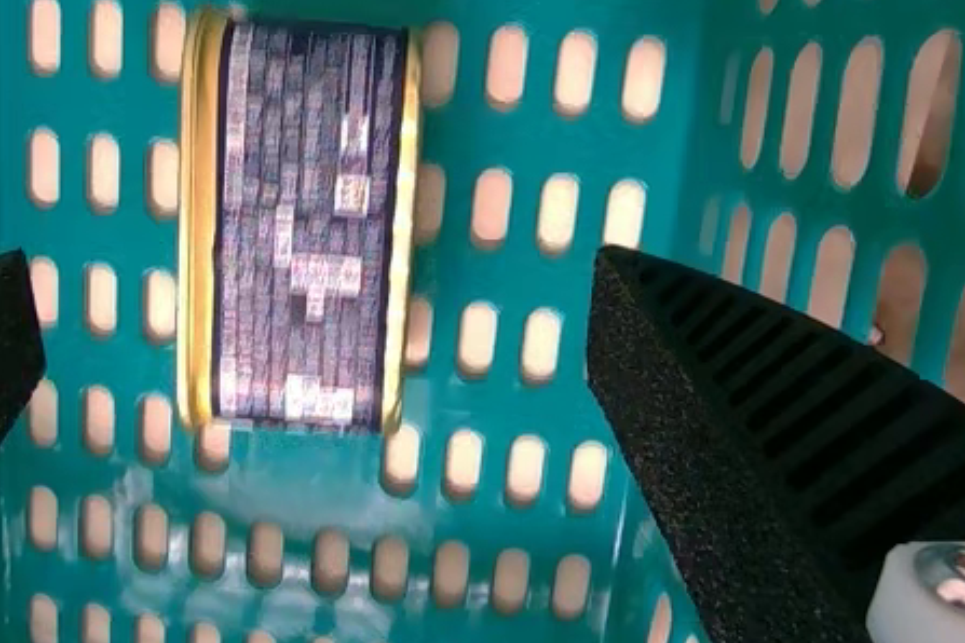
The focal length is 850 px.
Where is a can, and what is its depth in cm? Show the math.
Location: (305, 223)
Opposite edges: (279, 425), (308, 25)
Size in the image = sqrt((308 - 279)^2 + (425 - 25)^2) = 401 px
Actual size: about 9.1 cm
Distance = focal length * actual size / size in the image = 850 * 9.1 / 401 = 19.3 cm
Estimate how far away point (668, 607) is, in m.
0.227
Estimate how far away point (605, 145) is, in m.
0.228
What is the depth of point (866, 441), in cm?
8.4
